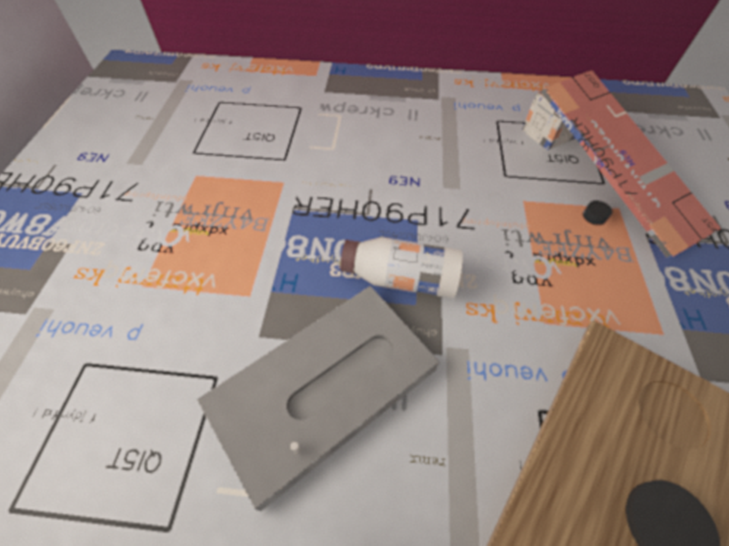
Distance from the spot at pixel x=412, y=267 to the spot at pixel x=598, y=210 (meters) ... 0.22
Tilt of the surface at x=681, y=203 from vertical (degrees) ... 74
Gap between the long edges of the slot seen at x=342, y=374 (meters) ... 0.02
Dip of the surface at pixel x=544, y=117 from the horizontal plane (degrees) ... 90
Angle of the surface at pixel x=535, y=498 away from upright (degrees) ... 90
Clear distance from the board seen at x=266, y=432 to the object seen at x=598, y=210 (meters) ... 0.24
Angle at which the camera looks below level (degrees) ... 56
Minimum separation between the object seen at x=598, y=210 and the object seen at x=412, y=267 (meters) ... 0.16
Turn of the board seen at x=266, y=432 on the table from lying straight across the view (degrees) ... 38
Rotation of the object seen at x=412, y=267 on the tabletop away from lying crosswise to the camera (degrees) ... 11
